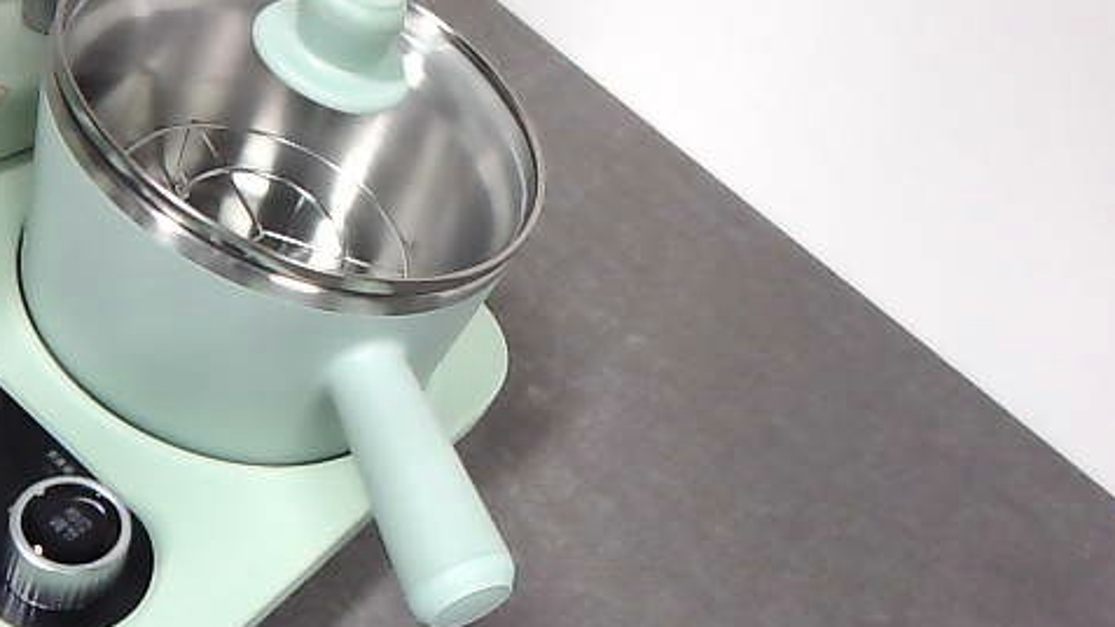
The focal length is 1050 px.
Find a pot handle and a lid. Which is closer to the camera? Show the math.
Pot handle: pixel (447, 550), depth ~ 28.4 cm
Lid: pixel (223, 54), depth ~ 35.9 cm
Comparison: 28.4 < 35.9
Answer: pot handle
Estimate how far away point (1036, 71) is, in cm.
57.5
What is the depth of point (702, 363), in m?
0.584
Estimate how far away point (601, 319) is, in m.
0.572
